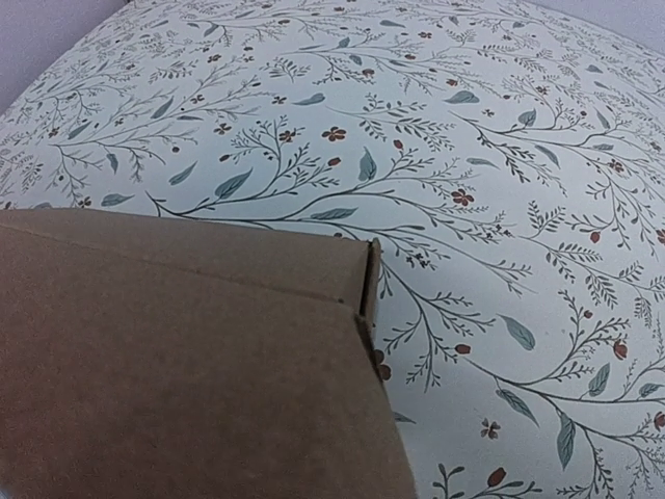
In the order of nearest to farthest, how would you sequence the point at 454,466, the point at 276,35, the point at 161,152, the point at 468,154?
the point at 454,466 < the point at 468,154 < the point at 161,152 < the point at 276,35

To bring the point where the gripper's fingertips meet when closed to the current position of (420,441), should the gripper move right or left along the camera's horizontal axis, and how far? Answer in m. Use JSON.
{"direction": "right", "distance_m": 0.040}

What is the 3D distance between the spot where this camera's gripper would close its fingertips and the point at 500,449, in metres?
0.11

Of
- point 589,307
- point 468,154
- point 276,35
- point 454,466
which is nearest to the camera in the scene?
point 454,466

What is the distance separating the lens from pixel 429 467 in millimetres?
143

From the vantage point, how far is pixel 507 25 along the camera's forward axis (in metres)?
0.36

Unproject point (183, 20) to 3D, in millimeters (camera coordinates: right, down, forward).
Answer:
(-223, -336, 418)

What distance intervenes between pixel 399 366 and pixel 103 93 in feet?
1.39

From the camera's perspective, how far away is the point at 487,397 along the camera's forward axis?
15.8cm

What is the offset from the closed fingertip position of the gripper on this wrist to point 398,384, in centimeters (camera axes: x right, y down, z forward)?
(3.1, 1.5, 7.2)

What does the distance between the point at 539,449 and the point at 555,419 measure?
0.02 metres

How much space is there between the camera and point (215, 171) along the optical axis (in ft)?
0.81

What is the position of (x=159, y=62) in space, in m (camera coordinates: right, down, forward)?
(-0.210, -0.221, 0.351)

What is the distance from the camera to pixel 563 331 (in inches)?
6.72

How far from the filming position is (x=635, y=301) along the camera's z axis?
0.17 m

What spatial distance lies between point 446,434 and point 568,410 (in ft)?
0.24

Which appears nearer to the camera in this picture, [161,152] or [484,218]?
[484,218]

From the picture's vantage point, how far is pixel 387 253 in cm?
20.4

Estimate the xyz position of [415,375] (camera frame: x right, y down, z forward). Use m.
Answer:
(0.041, 0.064, 0.167)

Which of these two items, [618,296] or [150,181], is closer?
[618,296]

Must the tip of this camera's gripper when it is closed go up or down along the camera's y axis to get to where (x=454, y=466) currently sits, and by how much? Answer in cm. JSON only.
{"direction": "down", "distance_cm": 5.3}

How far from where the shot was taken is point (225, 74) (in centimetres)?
31.7

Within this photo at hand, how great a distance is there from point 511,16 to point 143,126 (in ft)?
1.59

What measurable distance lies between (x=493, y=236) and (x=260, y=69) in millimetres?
265

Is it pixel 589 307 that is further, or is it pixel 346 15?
pixel 346 15

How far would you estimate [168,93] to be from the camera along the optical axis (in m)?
0.31

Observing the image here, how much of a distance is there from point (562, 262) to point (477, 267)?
6.1cm
